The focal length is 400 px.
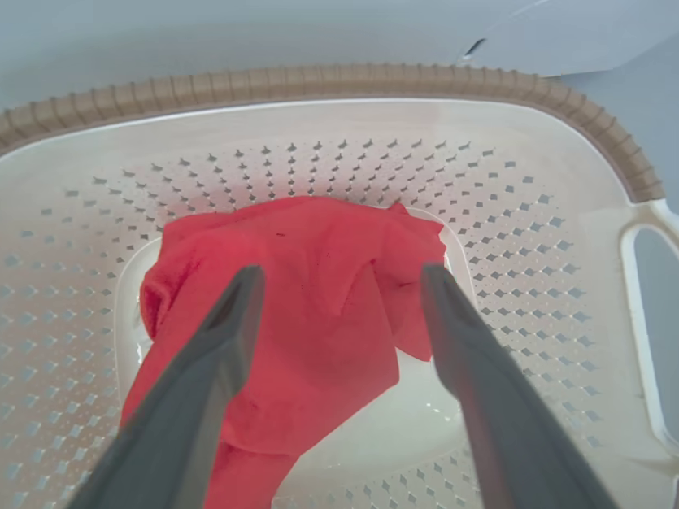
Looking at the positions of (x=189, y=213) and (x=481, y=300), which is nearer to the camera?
(x=189, y=213)

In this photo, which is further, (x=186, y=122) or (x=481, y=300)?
(x=481, y=300)

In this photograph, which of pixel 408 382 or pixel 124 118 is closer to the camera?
pixel 124 118

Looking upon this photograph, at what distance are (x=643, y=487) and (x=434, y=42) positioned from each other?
24.4 centimetres

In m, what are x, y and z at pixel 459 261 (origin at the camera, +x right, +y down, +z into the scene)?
(0.093, 0.006, 0.309)

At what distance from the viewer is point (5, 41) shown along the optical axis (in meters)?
0.157

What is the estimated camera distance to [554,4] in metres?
0.183

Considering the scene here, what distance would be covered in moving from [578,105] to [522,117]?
2.3 cm

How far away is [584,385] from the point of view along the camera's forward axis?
0.730ft

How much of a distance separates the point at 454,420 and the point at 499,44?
255mm

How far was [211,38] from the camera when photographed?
177mm

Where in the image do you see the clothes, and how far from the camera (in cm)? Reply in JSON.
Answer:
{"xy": [328, 321], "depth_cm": 19.9}

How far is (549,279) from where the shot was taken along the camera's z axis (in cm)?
24.3

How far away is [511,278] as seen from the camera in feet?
0.903

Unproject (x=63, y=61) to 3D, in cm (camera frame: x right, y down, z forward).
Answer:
(-12.3, -8.6, 17.6)

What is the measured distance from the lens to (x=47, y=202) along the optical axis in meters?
0.168

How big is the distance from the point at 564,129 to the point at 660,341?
0.260 m

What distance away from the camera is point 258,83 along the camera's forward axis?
0.512 feet
